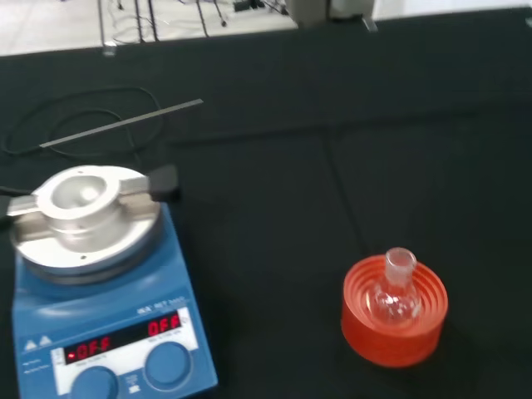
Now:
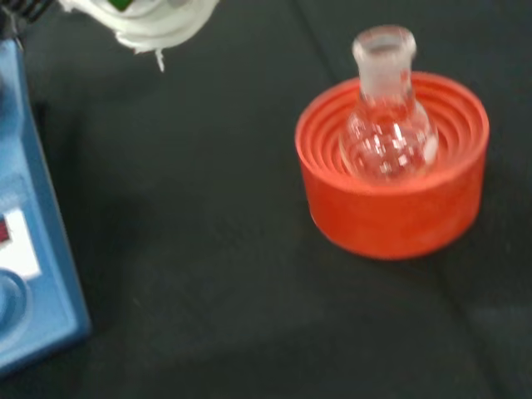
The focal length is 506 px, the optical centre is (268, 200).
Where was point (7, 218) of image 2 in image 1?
[179, 312]
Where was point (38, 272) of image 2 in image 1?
[197, 347]
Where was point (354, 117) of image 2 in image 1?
[378, 287]
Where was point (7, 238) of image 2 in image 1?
[180, 325]
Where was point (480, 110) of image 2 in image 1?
[444, 294]
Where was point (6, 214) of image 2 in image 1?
[178, 309]
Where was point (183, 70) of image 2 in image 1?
[259, 207]
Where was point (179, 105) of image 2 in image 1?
[258, 235]
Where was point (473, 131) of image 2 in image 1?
[439, 305]
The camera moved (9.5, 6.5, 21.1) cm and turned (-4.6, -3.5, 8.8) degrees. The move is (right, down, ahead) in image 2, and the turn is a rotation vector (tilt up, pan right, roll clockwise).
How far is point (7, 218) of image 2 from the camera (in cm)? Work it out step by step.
Match in image 1: (179, 312)
Lens distortion: small
Without the rotation = (179, 312) rotated by (4.6, 3.5, -8.8) degrees = (226, 279)
Parallax in x = 226 - 7 = 219 px
Pixels from centre = 226 - 268 = -42 px
Depth = (focal length · move right - pixels from centre · move ahead) / parallax = (506 · 9.5 - (-42) · 21.1) / 219 = (4807 - (-886.2)) / 219 = 5693.2 / 219 = 26.0 cm
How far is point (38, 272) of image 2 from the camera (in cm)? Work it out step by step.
Match in image 1: (197, 347)
Lens distortion: small
Without the rotation = (197, 347) rotated by (4.6, 3.5, -8.8) degrees = (249, 310)
Parallax in x = 249 - 38 = 211 px
Pixels from centre = 249 - 268 = -19 px
Depth = (focal length · move right - pixels from centre · move ahead) / parallax = (506 · 9.5 - (-19) · 21.1) / 211 = (4807 - (-400.9)) / 211 = 5207.9 / 211 = 24.7 cm
